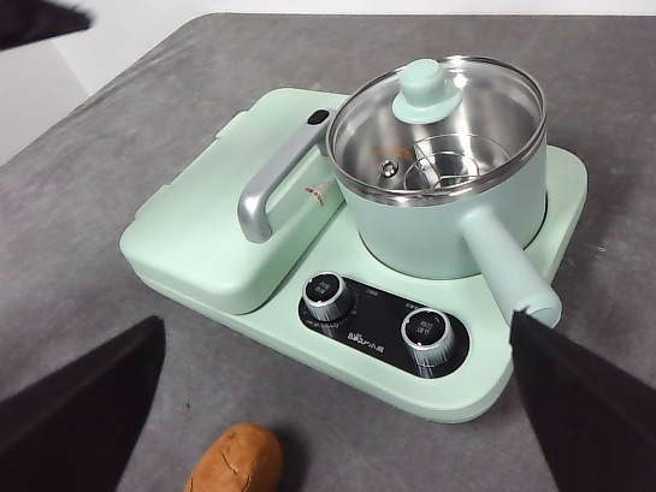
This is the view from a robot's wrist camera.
**Question:** Closer to the jaws, the lid at (436,130) or is it the knob at (427,335)?
**Answer:** the knob

